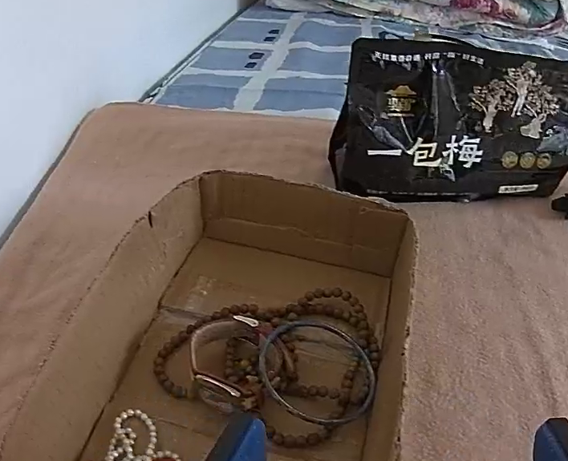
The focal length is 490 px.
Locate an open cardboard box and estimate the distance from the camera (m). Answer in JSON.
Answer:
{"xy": [403, 305], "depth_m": 0.283}

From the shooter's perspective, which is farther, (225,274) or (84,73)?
(84,73)

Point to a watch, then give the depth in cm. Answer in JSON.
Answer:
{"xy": [218, 389], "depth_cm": 26.0}

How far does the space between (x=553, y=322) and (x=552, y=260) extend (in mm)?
81

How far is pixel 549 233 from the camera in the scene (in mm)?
420

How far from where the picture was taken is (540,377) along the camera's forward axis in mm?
292

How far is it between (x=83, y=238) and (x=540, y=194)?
442 millimetres

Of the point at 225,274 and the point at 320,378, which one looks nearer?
the point at 320,378

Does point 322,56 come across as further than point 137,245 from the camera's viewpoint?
Yes

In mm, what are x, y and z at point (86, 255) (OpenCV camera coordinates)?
(-166, 16, 388)

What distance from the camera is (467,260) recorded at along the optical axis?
38.9 centimetres

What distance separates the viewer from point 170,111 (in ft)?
1.858

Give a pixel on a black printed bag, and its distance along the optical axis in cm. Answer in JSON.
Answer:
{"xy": [459, 128], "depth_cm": 42.0}

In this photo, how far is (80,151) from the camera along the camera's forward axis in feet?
1.643

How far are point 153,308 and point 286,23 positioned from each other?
32.34 inches

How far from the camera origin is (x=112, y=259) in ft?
0.954

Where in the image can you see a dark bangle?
(367,369)

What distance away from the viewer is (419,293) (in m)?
0.358

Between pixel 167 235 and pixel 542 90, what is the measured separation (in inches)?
13.82

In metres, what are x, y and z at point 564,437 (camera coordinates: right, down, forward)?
(0.059, 0.044, 0.086)

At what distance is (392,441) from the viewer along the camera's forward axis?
0.201m
